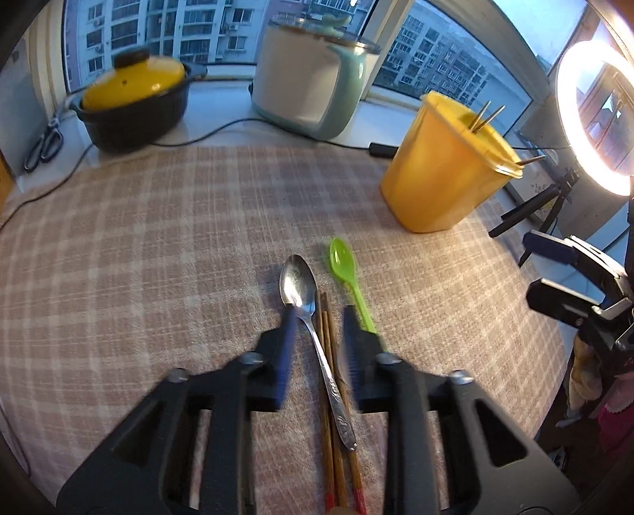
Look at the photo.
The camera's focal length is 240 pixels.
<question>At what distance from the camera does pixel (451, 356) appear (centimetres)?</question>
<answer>around 20.9 cm</answer>
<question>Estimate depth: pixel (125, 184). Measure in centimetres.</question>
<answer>around 19.5 cm</answer>
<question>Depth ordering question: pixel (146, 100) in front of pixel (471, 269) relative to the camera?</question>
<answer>yes</answer>
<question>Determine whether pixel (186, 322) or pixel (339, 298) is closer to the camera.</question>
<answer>pixel (186, 322)</answer>
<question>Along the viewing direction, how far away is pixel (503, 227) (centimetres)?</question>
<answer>around 32.8 cm</answer>
